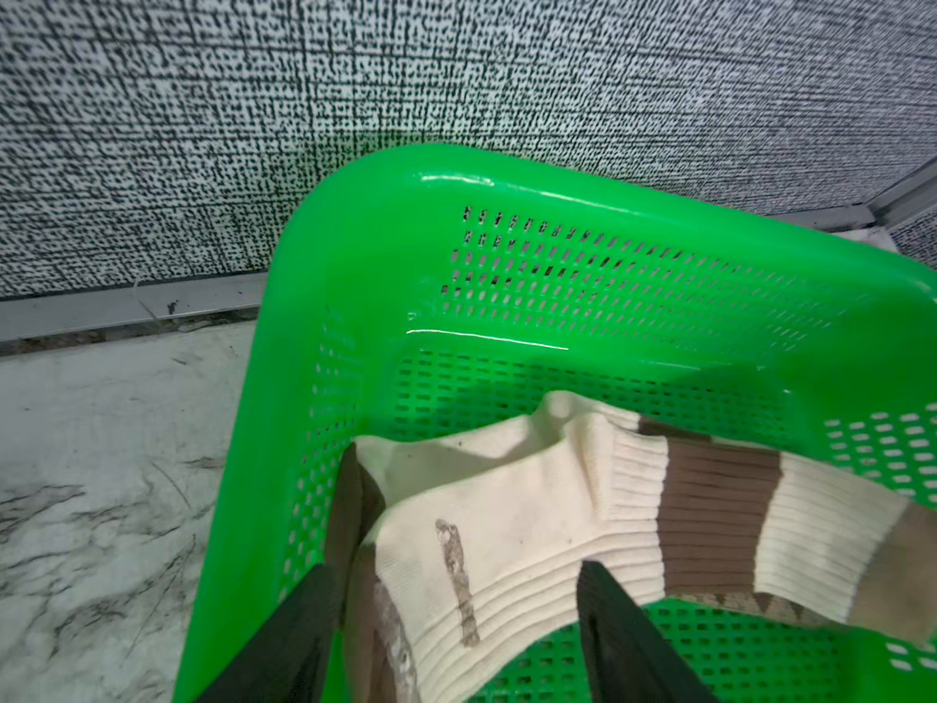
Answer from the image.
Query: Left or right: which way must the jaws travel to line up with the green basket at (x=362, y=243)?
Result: From what I can see, left.
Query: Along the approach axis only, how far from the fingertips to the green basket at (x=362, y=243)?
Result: 9.4 cm ahead.
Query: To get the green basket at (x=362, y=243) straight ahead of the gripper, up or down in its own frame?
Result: You'd move up.
